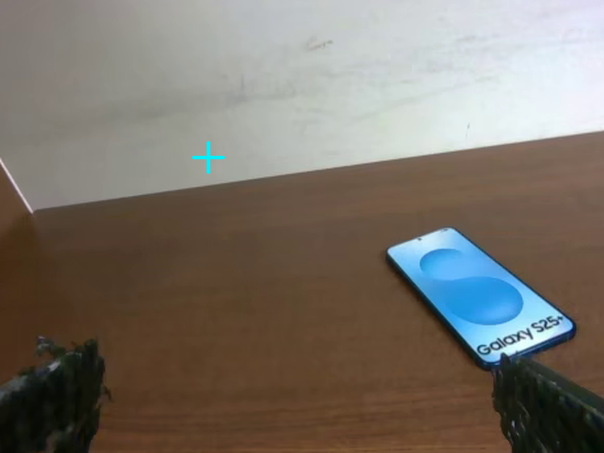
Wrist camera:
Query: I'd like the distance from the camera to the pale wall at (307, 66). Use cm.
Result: 55.9 centimeters
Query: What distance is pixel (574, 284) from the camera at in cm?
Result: 33.7 centimeters
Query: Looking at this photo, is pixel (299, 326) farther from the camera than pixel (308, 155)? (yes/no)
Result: No
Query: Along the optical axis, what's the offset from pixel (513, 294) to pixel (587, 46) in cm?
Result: 18.0 centimeters
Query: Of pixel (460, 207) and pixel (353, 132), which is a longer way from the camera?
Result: Pixel (353, 132)
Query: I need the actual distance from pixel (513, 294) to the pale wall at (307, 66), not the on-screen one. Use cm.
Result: 38.3 centimeters
